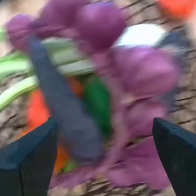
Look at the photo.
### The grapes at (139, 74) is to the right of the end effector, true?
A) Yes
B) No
A

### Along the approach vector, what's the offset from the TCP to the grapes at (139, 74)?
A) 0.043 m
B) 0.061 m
B

